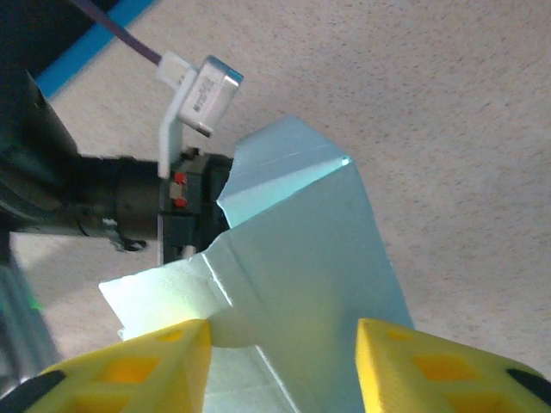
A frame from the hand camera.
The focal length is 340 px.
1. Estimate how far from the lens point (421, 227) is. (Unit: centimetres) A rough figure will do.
32 cm
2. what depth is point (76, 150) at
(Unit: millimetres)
199 mm
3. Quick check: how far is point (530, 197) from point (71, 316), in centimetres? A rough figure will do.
50 cm
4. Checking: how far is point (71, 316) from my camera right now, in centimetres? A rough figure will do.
40 cm
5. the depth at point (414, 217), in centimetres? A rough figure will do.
33 cm
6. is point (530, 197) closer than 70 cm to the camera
yes
